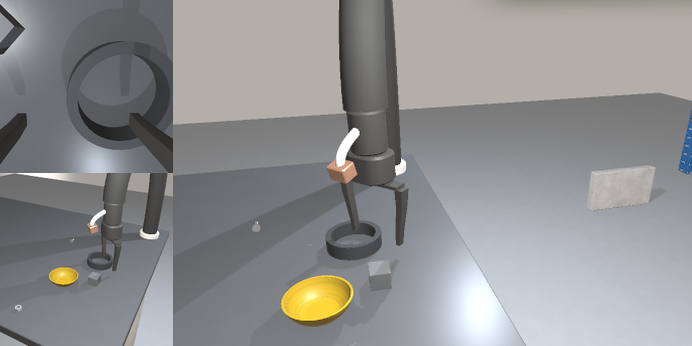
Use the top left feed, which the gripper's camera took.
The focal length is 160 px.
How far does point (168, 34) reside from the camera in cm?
15.0

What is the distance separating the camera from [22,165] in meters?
0.176

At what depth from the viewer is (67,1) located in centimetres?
13.6

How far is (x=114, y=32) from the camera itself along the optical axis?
5.74 inches

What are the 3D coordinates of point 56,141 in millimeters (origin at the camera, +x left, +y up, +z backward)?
(32, -58, -171)

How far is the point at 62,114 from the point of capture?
16.3 centimetres

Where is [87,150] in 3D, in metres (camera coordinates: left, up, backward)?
(-0.001, -0.069, -0.176)

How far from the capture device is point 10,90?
15.3 centimetres

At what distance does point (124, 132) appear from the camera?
0.526 feet

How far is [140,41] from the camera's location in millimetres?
149

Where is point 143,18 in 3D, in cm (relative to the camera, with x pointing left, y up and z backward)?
(-4.8, 5.9, -14.4)

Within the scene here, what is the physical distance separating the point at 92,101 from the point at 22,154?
9.6 centimetres

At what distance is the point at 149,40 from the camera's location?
150 mm
